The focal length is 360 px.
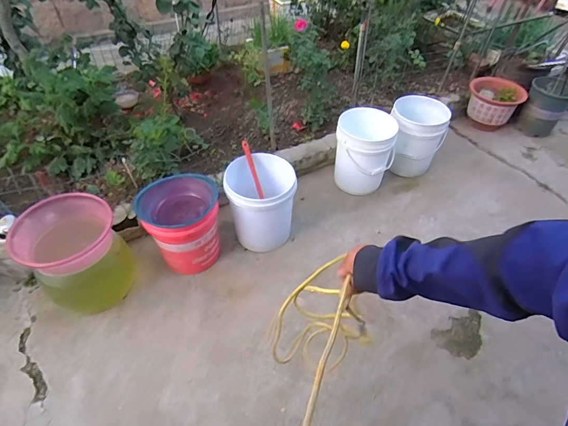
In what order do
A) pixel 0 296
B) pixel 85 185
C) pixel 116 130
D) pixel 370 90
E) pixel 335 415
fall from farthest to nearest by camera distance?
1. pixel 370 90
2. pixel 116 130
3. pixel 85 185
4. pixel 0 296
5. pixel 335 415

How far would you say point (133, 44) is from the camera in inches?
72.48

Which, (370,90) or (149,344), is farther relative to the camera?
(370,90)

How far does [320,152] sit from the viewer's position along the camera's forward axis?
2.132m

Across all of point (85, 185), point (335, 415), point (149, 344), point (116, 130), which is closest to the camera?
point (335, 415)

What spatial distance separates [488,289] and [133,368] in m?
1.355

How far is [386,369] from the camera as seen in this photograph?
1.371 meters

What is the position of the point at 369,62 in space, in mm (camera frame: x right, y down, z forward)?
(590, -1039, 2472)

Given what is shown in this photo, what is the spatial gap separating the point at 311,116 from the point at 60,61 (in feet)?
4.484

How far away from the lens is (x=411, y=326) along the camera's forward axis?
1438 mm

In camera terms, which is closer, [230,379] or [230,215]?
[230,379]

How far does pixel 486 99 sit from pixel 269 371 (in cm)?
217.6

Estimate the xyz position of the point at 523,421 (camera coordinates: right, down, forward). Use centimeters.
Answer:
(89.5, 77.5, 131.8)

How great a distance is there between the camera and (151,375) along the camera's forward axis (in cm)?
137.6

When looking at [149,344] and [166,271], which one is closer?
[149,344]

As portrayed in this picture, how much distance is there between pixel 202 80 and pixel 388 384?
232.2 centimetres

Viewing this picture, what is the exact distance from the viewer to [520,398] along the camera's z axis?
1344 millimetres

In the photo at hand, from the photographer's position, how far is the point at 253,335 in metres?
1.481

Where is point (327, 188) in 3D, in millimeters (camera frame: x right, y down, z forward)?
(252, -140, 2074)

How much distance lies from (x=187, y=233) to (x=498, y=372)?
4.356ft

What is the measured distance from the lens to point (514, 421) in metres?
1.309

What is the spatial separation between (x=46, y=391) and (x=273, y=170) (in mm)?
1210

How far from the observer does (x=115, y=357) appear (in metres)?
1.421
